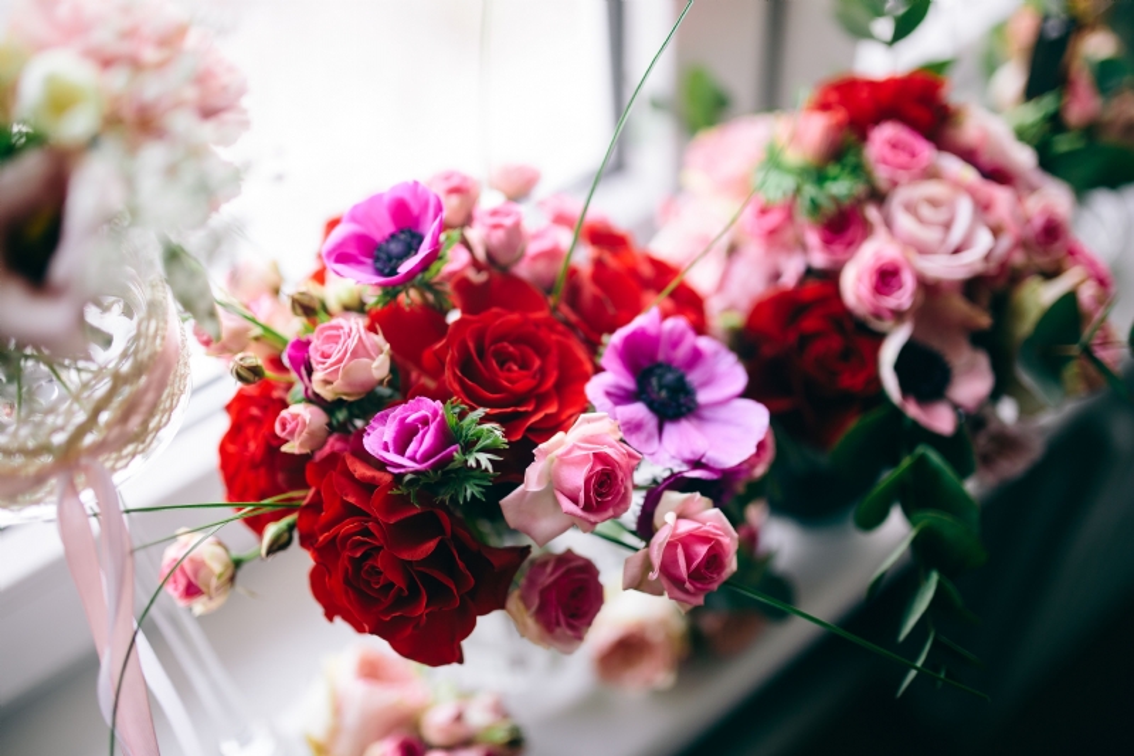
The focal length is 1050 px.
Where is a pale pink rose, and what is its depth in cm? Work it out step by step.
Location: (574, 481)
Opposite edges: (515, 529), (621, 441)
Size in pixels = √((621 − 515)² + (529 − 441)²) = 138 px
Actual size ≈ 5.0 cm
Distance = focal length × actual size ÷ size in pixels = 1050 × 5.0 ÷ 138 = 38.0 cm
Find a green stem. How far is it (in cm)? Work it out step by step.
Location: (849, 636)
Opposite edges: (725, 585), (988, 698)
Size in pixels = √((988 − 725)² + (698 − 585)²) = 286 px
Actual size ≈ 11.3 cm
Distance = focal length × actual size ÷ size in pixels = 1050 × 11.3 ÷ 286 = 41.5 cm
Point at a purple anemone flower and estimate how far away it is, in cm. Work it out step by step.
Location: (678, 395)
Opposite edges: (608, 345), (754, 450)
Size in pixels = √((754 − 608)² + (450 − 345)²) = 180 px
Actual size ≈ 7.5 cm
Distance = focal length × actual size ÷ size in pixels = 1050 × 7.5 ÷ 180 = 43.8 cm
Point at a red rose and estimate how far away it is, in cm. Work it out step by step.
Location: (397, 562)
Opposite edges: (309, 482), (474, 621)
Size in pixels = √((474 − 309)² + (621 − 482)²) = 216 px
Actual size ≈ 8.3 cm
Distance = focal length × actual size ÷ size in pixels = 1050 × 8.3 ÷ 216 = 40.3 cm
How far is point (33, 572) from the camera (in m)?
0.527
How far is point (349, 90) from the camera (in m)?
0.650
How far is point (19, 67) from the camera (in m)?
0.311
